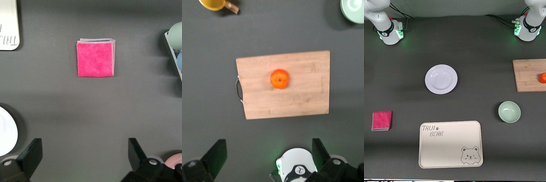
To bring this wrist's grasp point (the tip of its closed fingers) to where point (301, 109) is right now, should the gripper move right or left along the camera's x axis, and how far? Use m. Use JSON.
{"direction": "right", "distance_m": 0.115}

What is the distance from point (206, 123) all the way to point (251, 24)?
432 millimetres

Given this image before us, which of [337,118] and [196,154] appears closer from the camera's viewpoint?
[337,118]

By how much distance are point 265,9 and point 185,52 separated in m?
0.320

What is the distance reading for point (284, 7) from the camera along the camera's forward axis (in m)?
0.481

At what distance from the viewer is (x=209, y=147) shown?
2.137 feet

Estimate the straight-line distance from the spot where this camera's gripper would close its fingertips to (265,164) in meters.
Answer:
0.570

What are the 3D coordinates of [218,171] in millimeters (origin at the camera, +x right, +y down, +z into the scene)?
(-48, 70, 129)

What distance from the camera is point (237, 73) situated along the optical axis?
0.551 m

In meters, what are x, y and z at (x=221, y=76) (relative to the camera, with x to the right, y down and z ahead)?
(-0.193, -0.053, 0.558)

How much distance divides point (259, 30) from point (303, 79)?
0.230m

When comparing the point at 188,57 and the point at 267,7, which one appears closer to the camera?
the point at 267,7

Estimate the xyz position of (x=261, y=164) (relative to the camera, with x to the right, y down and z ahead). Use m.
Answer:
(-0.051, 0.333, 0.666)

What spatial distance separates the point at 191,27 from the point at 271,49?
285mm

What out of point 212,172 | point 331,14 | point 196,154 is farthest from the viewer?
point 196,154

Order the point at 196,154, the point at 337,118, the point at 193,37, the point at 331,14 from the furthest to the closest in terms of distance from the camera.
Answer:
the point at 196,154 → the point at 337,118 → the point at 193,37 → the point at 331,14

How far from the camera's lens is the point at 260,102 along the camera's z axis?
1.862ft

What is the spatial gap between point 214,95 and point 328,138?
1.645 ft

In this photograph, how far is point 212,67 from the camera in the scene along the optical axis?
0.549 meters

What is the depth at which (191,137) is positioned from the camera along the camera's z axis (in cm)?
64.1

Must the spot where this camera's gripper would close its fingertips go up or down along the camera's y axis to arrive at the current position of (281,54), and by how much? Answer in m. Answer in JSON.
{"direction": "up", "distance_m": 0.190}

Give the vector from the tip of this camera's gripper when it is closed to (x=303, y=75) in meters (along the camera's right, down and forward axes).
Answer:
(0.114, -0.121, 0.364)

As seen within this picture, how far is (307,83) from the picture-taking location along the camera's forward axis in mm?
536

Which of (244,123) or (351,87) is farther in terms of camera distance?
(244,123)

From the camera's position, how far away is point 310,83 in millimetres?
535

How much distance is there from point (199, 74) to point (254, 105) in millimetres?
233

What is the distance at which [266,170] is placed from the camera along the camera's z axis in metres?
0.675
